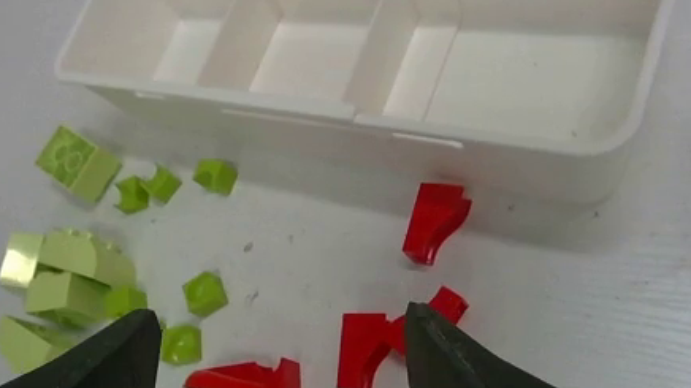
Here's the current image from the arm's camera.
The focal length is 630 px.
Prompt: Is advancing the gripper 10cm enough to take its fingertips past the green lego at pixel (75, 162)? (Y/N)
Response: N

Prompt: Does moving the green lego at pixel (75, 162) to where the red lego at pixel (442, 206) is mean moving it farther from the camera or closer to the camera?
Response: closer

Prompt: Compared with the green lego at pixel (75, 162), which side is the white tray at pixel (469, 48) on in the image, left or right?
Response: right

